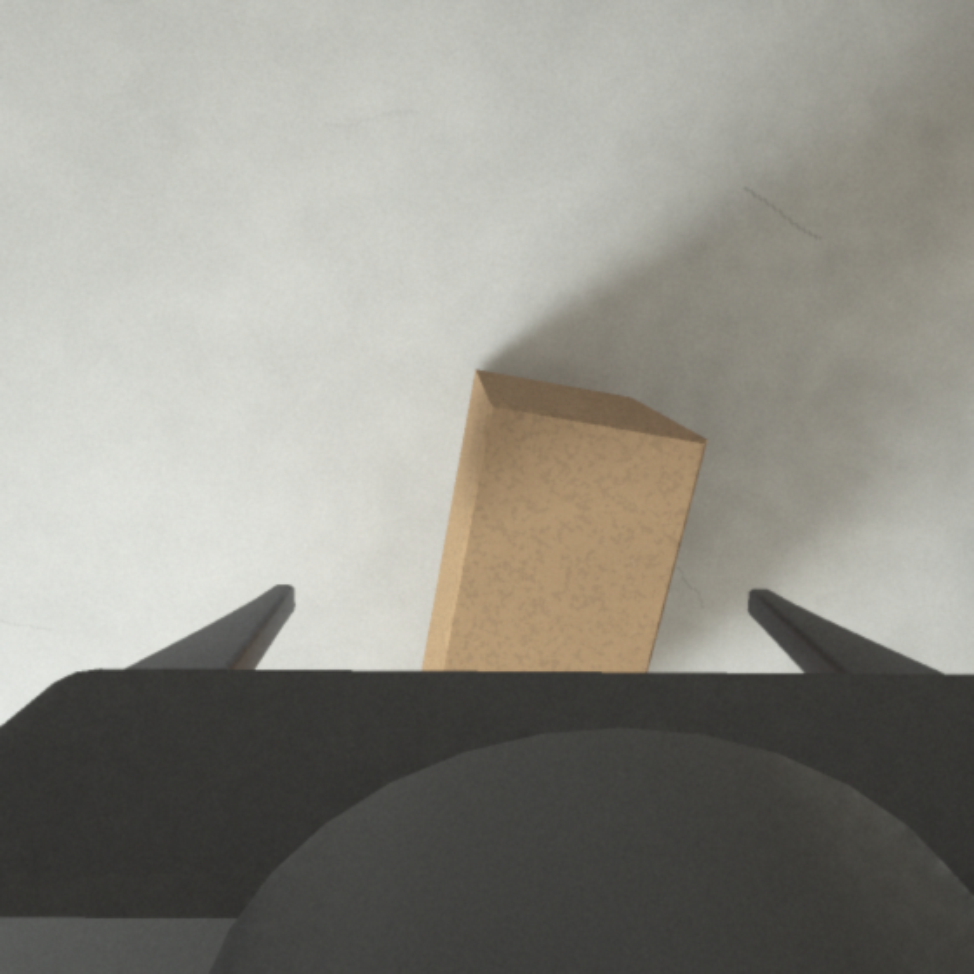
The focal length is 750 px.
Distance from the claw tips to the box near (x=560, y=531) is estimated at 3 cm.
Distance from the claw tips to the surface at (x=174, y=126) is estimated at 14 cm.
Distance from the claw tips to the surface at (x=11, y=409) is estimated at 14 cm.
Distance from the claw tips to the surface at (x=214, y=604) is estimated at 9 cm.
